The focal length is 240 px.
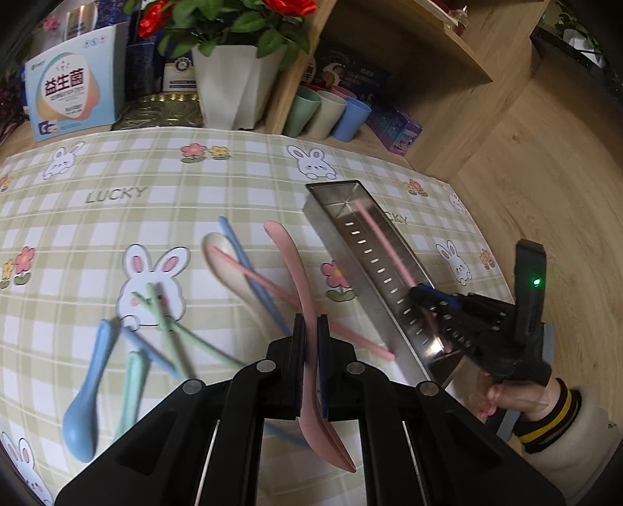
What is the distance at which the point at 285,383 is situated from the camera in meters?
0.074

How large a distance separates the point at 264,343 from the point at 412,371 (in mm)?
156

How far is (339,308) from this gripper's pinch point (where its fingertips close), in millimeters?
129

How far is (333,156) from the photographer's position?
1.408ft

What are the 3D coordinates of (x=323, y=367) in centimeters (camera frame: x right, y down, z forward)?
(0.5, 4.0, 8.1)

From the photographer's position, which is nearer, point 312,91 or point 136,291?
point 136,291

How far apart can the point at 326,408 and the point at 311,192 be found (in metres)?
0.248

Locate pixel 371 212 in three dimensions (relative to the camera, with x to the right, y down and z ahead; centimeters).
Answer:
(8.6, -6.5, 32.2)

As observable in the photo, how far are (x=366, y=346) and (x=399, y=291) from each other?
0.097 m

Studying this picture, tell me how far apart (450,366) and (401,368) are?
0.203 feet

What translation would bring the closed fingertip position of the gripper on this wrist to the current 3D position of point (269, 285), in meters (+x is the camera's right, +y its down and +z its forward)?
(-0.040, -0.009, 0.105)

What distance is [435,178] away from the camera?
596mm

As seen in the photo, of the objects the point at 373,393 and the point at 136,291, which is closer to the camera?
the point at 373,393

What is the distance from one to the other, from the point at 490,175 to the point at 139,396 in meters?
0.802

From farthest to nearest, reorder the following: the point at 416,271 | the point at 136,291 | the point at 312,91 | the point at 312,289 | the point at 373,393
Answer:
the point at 312,91, the point at 416,271, the point at 312,289, the point at 136,291, the point at 373,393

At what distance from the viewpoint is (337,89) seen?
49.2 centimetres

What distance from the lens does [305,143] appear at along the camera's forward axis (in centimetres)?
42.1

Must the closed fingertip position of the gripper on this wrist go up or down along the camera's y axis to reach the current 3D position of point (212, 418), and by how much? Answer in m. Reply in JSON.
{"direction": "down", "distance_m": 0.020}

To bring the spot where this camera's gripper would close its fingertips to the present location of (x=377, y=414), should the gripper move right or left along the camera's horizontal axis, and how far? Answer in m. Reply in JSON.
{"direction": "right", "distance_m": 0.020}

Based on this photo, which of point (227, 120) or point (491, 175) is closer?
point (227, 120)

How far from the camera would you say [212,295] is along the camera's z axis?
212mm

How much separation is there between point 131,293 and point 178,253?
0.215 ft

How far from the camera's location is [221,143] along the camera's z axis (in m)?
0.340

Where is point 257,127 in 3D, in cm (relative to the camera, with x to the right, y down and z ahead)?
(-10.8, -27.1, 43.3)

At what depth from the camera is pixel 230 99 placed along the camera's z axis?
0.331 metres

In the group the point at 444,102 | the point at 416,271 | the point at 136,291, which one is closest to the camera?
the point at 136,291

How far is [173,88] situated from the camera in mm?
440
